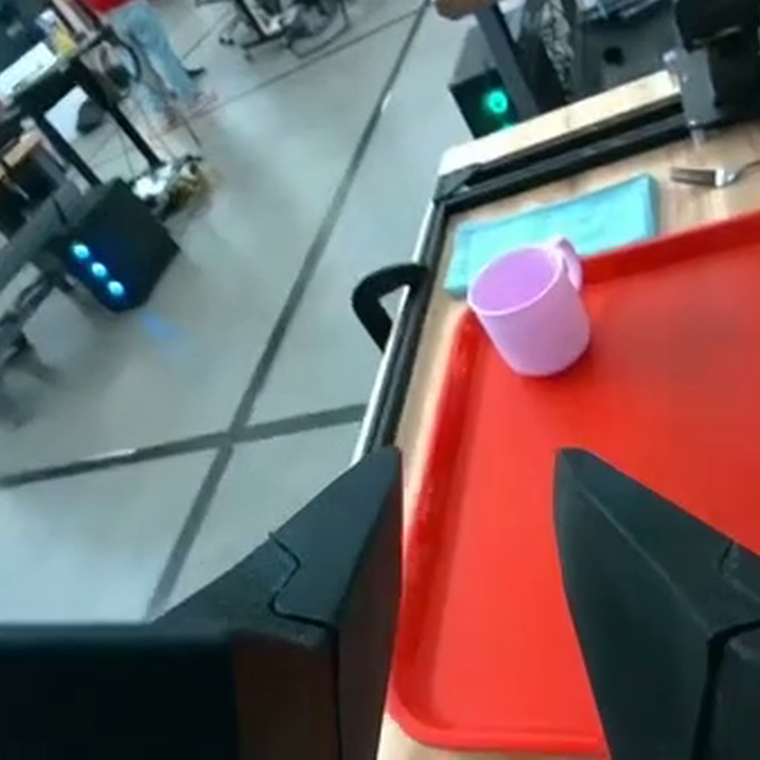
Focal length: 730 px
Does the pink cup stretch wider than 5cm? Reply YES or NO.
YES
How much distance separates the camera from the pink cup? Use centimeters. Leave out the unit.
59.3
